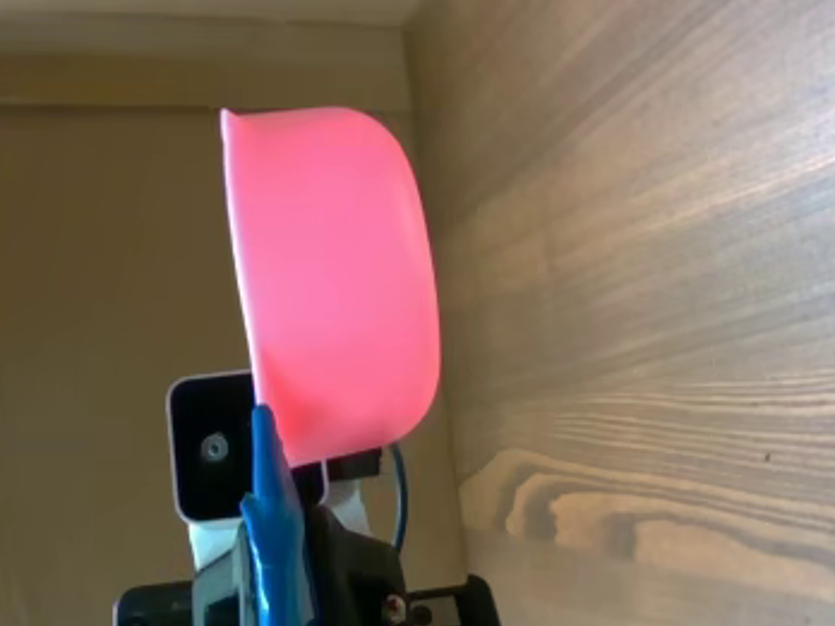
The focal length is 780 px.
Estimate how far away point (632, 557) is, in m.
0.69
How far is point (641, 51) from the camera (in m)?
0.61
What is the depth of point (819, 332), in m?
0.49
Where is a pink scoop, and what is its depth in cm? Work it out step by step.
Location: (327, 219)
Opposite edges: (311, 110), (361, 450)
Size in the image = √((361 − 311)² + (450 − 110)²) = 344 px
Actual size ≈ 6.2 cm
Distance = focal length × actual size / size in the image = 780 × 6.2 / 344 = 14.1 cm
